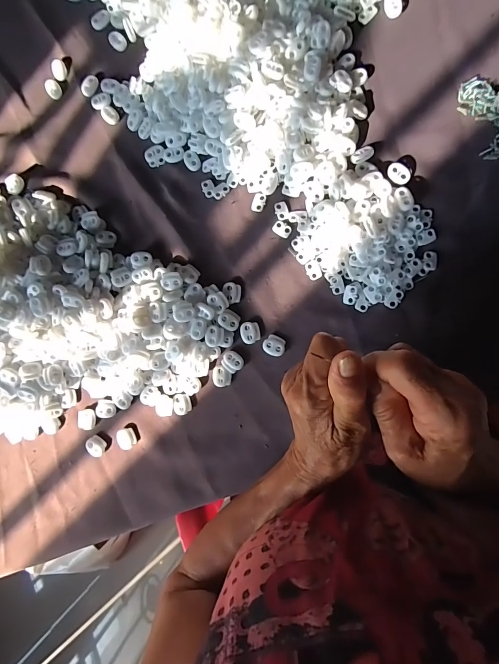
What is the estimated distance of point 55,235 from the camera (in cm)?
38.9

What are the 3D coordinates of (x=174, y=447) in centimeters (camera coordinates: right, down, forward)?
(-8.0, 12.3, 38.2)

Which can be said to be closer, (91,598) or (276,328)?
(276,328)

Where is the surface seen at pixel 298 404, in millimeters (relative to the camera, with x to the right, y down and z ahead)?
(32, 47, 233)

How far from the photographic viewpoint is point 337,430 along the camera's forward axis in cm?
22.9

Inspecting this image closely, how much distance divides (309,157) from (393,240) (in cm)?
11.3

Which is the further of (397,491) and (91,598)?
(91,598)

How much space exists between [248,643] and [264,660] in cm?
1.3

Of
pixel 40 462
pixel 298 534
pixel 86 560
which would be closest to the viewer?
pixel 298 534

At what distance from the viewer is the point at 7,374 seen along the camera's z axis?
384 mm

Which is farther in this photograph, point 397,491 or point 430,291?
point 430,291

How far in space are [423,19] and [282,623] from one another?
50.4 centimetres

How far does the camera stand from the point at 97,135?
1.306ft

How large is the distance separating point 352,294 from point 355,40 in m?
0.251

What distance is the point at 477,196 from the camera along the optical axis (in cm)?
33.6

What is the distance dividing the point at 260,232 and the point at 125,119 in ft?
0.646

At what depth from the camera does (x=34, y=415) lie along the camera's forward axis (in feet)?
1.296

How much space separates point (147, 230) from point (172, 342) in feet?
0.411

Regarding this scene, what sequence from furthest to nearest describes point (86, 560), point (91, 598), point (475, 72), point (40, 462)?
point (91, 598) > point (86, 560) > point (40, 462) > point (475, 72)

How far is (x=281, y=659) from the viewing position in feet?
0.569

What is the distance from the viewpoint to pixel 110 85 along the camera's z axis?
391 millimetres

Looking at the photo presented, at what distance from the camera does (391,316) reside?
0.345 metres

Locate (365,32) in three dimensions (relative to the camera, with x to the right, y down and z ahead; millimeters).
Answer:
(114, -295, 352)
